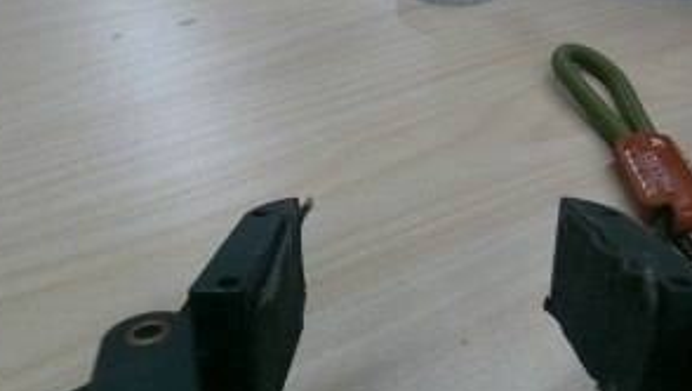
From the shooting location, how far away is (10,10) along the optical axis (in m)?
0.274

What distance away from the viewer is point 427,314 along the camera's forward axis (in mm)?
132

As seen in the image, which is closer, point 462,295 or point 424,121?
point 462,295

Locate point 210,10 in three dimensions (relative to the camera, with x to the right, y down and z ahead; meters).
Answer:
(-0.068, -0.094, 0.264)

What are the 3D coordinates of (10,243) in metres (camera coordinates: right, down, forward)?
(-0.100, 0.014, 0.160)

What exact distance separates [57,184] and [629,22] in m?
0.258

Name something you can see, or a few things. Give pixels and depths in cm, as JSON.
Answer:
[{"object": "orange tag", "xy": [648, 156], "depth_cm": 15.5}]

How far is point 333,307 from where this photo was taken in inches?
5.36

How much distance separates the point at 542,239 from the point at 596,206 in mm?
59

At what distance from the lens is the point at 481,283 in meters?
0.138

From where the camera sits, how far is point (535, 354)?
4.80 inches

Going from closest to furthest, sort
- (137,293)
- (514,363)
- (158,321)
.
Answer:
(158,321) < (514,363) < (137,293)

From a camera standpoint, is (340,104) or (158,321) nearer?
(158,321)

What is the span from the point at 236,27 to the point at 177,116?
7.2cm

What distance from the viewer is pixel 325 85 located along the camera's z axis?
21.1 cm

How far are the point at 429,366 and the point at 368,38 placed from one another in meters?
0.163

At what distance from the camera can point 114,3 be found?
10.85 inches

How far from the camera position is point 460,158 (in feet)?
0.574
